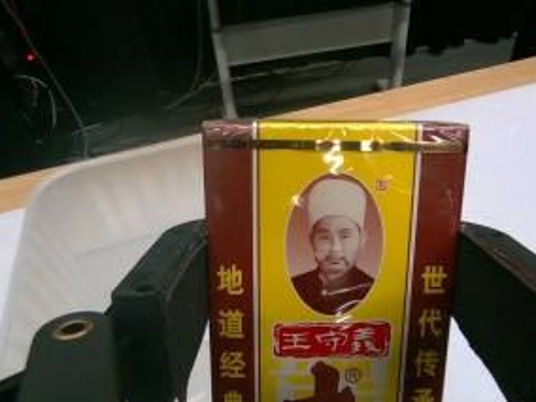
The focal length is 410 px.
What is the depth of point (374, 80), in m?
1.83
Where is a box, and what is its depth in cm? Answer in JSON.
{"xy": [333, 195], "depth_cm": 8.6}
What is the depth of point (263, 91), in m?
1.81
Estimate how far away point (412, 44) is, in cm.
199.8
